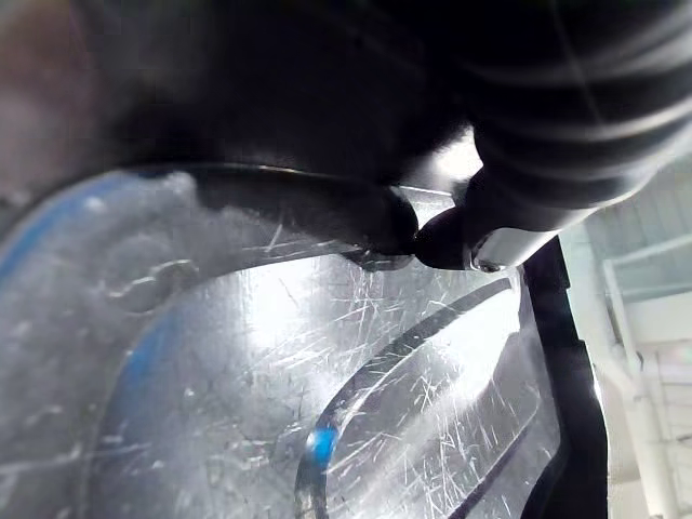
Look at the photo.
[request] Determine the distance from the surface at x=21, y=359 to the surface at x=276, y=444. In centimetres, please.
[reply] 5.3 centimetres
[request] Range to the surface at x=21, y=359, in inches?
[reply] 2.2 inches
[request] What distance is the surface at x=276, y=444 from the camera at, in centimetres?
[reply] 8.1 centimetres
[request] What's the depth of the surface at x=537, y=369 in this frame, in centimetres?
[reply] 20.0 centimetres
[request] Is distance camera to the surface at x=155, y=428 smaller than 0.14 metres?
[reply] yep
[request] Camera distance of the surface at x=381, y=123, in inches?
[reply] 3.0 inches
